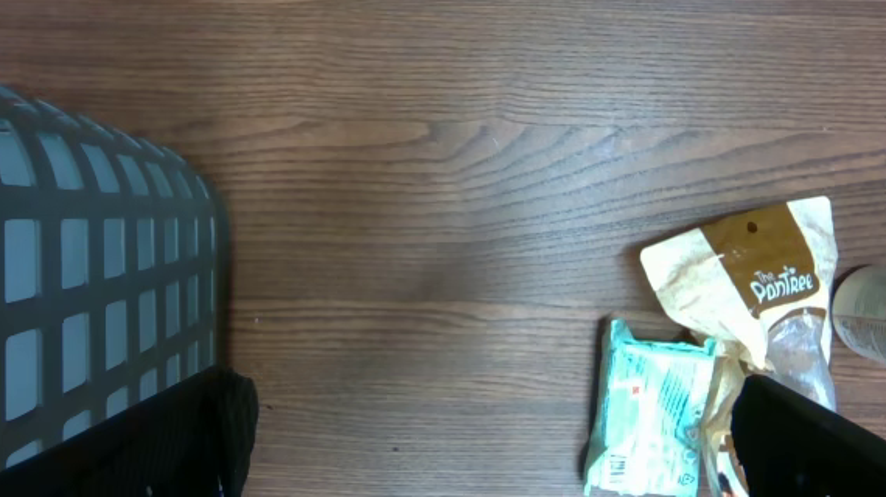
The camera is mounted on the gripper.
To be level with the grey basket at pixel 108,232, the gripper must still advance 10 centimeters.
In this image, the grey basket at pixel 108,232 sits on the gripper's left.
